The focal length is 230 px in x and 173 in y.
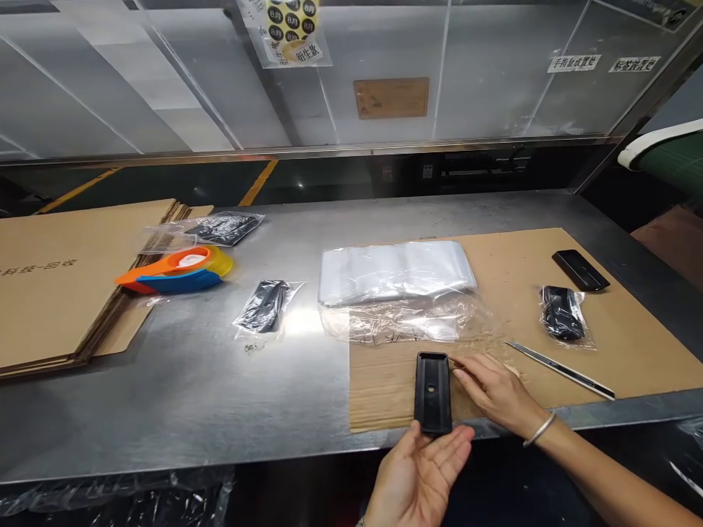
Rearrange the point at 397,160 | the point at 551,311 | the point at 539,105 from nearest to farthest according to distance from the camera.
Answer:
the point at 551,311 < the point at 539,105 < the point at 397,160

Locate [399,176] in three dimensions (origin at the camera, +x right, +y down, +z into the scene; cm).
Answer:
(18.8, -44.2, 86.9)

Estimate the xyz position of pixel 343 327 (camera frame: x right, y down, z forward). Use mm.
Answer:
(-10, 152, 426)

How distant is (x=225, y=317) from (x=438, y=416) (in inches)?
16.96

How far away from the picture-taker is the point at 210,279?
549mm

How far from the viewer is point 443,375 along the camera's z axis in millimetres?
331

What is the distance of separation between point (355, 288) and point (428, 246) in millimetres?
195

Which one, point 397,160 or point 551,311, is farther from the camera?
point 397,160

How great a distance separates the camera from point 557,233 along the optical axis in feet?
1.574

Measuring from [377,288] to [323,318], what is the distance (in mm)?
123

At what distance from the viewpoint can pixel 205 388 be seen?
0.415 m

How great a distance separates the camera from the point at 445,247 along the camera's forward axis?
479 millimetres

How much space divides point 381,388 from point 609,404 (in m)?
0.331

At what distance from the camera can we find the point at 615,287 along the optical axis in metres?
0.363

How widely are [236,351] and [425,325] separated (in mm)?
328

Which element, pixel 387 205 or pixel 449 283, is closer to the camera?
pixel 449 283

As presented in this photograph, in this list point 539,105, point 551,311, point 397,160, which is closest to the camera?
point 551,311

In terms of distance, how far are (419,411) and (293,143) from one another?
713 mm

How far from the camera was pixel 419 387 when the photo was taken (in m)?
0.327

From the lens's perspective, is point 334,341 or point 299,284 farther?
point 299,284

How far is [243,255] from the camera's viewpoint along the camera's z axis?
2.055 feet

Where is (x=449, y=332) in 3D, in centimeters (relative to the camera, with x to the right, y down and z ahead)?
(16.8, 15.5, 37.0)

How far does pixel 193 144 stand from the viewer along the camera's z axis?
1.901 ft
